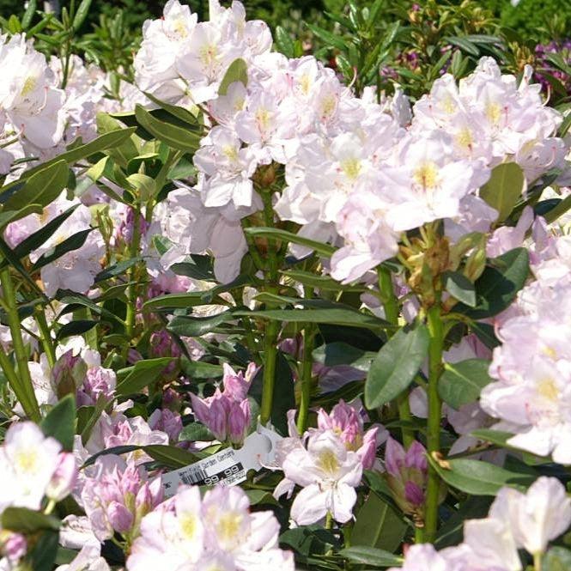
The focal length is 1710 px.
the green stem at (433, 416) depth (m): 1.29
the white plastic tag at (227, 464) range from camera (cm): 145
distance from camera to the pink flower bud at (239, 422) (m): 1.51
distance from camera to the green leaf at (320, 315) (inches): 51
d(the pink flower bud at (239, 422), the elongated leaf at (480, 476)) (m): 0.33
